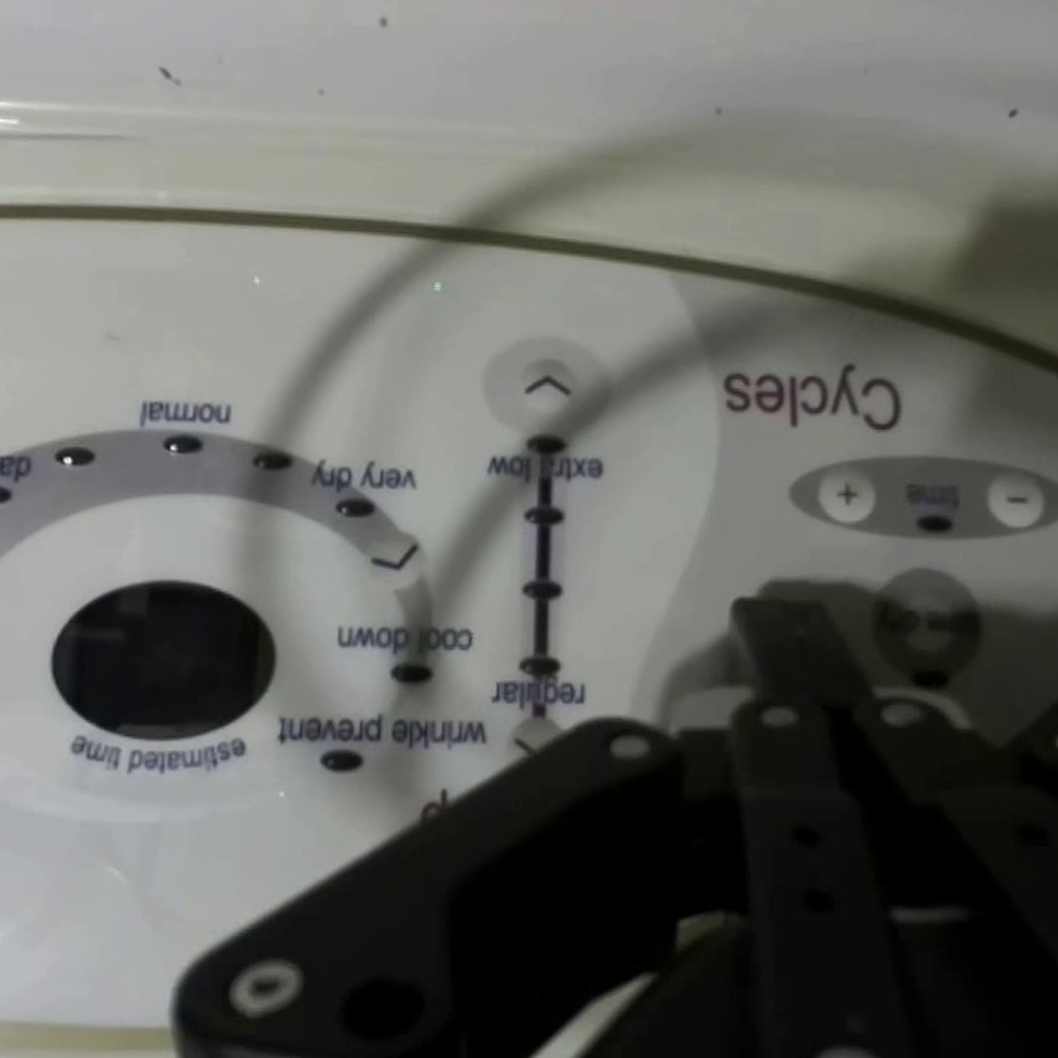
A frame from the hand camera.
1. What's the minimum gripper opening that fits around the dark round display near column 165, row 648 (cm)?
Around 3.4 cm, I'd say.
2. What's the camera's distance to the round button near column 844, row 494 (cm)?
Its depth is about 18.4 cm.
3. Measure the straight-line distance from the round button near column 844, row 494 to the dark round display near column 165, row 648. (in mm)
Somewhere around 114 mm.
